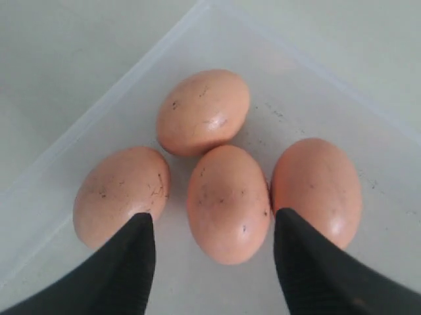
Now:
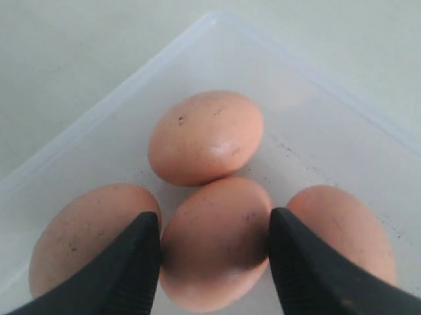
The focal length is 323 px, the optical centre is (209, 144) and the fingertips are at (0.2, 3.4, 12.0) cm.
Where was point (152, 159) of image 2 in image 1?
[158, 136]
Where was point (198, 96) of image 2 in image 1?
[189, 80]
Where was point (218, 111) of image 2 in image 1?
[204, 92]
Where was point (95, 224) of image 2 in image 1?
[118, 176]
